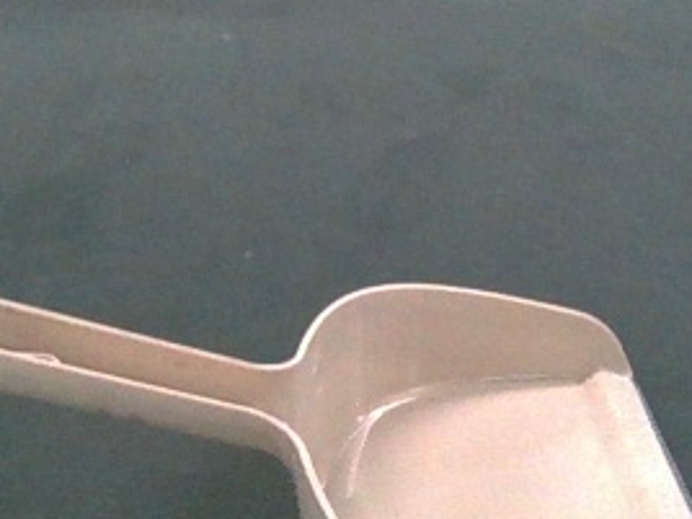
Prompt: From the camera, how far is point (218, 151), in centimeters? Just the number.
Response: 71.3

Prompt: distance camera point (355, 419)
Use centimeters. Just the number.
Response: 43.0

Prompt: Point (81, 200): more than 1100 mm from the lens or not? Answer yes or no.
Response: No

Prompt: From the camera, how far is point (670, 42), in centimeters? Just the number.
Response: 103.3

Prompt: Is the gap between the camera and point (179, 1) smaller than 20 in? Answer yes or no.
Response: No

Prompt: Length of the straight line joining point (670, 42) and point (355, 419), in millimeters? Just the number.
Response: 734

